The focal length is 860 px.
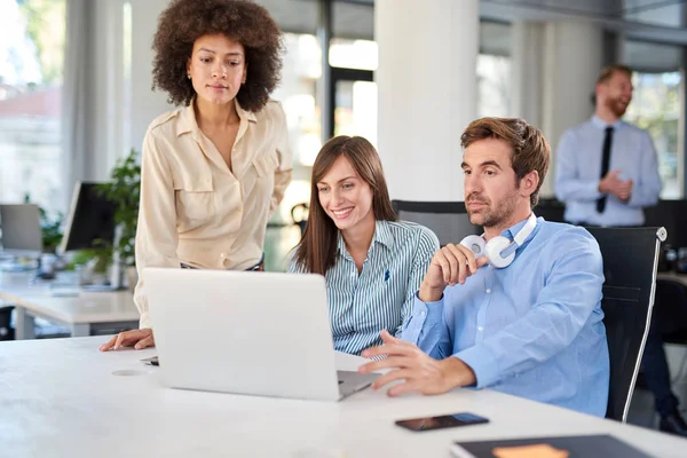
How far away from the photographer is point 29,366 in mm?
1870

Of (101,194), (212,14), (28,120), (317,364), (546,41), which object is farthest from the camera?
(546,41)

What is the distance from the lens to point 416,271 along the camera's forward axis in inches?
93.4

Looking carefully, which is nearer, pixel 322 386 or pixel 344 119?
pixel 322 386

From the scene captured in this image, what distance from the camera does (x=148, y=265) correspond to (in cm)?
262

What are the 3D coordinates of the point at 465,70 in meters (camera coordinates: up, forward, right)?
(0.86, 4.64, 0.66)

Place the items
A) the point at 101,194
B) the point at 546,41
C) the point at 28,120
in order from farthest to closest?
the point at 546,41 → the point at 28,120 → the point at 101,194

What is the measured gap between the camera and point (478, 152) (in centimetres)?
207

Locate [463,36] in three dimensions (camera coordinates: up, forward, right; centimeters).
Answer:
(104, 464, 65)

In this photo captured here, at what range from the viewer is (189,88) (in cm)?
298

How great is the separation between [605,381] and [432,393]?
53cm

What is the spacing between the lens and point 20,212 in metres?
5.50

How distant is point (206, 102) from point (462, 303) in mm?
1189

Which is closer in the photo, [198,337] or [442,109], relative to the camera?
[198,337]

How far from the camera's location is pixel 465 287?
2.10 m

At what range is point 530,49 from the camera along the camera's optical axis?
403 inches

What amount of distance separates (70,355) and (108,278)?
2856mm

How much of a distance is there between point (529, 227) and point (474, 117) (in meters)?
2.81

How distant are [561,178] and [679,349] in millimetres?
2111

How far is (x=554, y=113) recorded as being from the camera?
33.1 ft

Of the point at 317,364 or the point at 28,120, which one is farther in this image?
the point at 28,120

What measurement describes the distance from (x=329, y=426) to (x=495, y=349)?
1.43 feet

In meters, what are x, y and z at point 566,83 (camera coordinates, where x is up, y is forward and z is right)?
(1.72, 10.09, 2.62)
